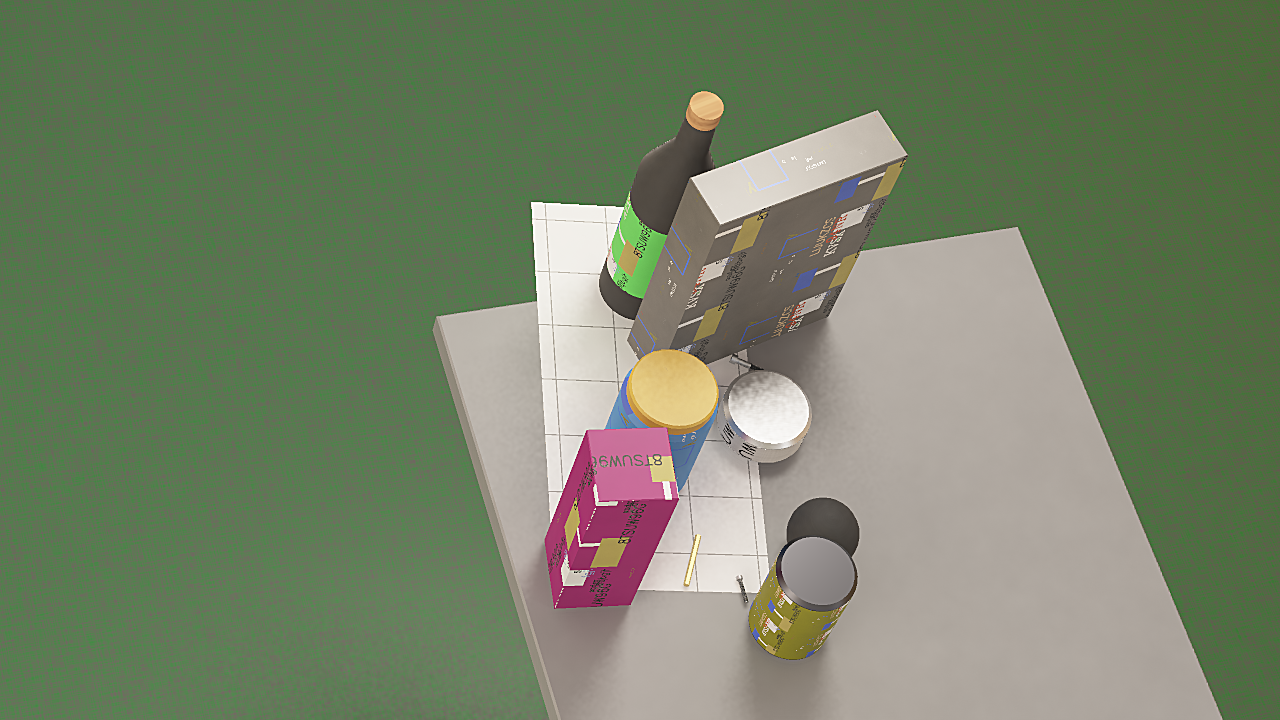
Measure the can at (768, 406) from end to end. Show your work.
Physical span ~ 9.0 cm
Edges: (743, 457), (784, 375)
Span in the image = sqrt((784 - 743)**2 + (457 - 375)**2) = 92 px
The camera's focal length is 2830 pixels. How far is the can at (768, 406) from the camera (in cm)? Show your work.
Distance = focal length * physical span / span in the image = 2830 * 9.0 / 92 = 276.8 cm
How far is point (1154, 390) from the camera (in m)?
3.70
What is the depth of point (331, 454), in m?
3.40
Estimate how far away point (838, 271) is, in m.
2.66
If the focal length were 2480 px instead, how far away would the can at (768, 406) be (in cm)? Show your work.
Distance = focal length * physical span / span in the image = 2480 * 9.0 / 92 = 242.6 cm
